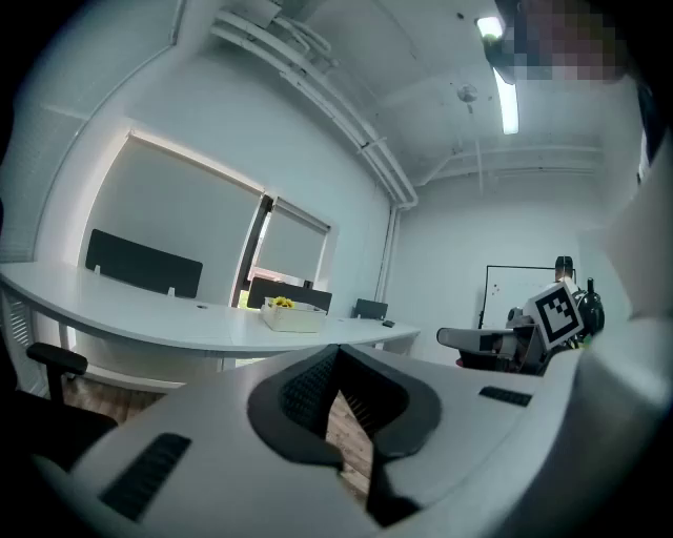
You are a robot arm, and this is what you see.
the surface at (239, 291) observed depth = 4 ft
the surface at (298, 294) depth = 4 ft
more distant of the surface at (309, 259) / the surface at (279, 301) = the surface at (309, 259)
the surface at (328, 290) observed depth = 5 ft
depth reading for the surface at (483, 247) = 6 ft
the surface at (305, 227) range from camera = 5 ft
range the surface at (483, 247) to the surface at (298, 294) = 8 ft
